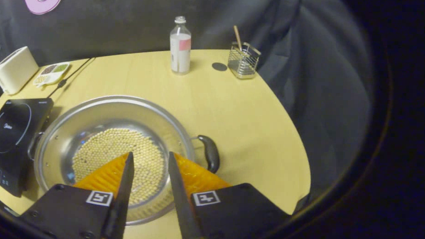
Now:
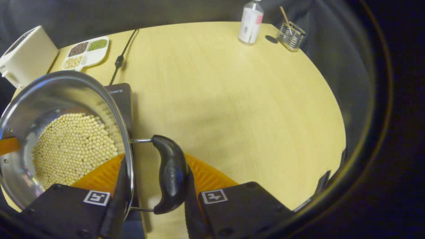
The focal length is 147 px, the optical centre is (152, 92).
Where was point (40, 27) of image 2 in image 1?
[26, 47]
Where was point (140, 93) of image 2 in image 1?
[63, 108]
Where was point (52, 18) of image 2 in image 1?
[36, 41]
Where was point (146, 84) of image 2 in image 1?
[70, 102]
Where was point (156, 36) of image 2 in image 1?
[101, 65]
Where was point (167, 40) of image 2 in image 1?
[106, 68]
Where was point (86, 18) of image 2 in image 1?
[58, 45]
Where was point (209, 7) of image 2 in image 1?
[154, 36]
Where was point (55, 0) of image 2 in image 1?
[37, 28]
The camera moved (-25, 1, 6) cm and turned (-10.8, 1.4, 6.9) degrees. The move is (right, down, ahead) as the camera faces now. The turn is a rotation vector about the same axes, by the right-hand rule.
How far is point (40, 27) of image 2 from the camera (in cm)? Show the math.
In image 1: (26, 47)
Lens distortion: too large to triangulate
Estimated depth ≈ 36.0 cm
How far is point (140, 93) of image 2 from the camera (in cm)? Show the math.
In image 1: (63, 108)
Lens distortion: too large to triangulate
Estimated depth ≈ 33.0 cm
